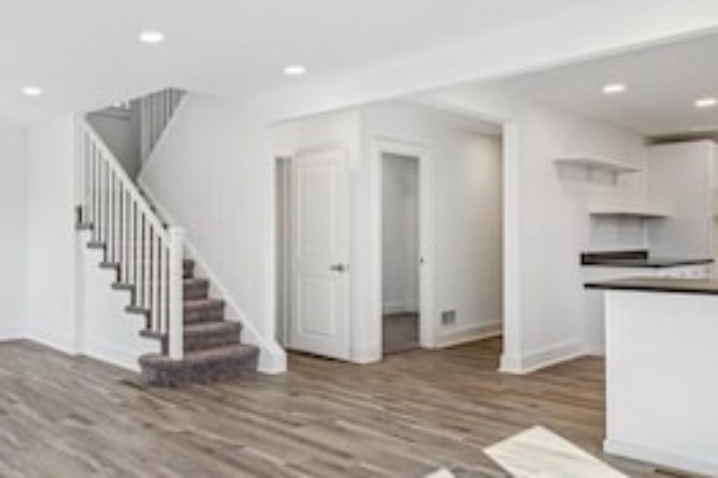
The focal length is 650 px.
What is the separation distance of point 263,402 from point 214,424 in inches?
26.5

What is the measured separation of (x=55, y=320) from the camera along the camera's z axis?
6487 millimetres

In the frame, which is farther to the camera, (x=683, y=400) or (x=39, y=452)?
(x=683, y=400)

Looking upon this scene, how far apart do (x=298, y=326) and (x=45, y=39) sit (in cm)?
412

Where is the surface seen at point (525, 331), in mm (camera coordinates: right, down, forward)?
(1398, 862, 6630)

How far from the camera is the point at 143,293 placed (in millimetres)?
5582

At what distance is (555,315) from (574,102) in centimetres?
211

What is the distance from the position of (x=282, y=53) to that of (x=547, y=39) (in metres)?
1.64

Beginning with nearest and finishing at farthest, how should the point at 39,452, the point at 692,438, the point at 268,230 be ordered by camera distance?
the point at 39,452, the point at 692,438, the point at 268,230

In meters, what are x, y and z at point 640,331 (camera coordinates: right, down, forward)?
(1.47, 0.52, 4.17)

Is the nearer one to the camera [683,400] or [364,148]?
[683,400]

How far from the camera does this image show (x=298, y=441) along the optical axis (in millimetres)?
3950

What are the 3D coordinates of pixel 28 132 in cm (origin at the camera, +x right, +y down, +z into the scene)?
(-389, -125, 687)

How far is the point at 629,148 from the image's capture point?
8.91 m

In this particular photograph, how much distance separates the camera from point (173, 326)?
523cm

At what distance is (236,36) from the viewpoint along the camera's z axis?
13.3ft

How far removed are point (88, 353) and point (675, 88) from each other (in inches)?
230

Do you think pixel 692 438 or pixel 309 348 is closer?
pixel 692 438

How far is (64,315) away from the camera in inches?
250

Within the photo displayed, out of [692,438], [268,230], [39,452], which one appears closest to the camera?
[39,452]

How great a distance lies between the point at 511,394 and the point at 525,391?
0.19m

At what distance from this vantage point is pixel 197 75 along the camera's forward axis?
4.96m

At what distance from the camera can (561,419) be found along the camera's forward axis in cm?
490
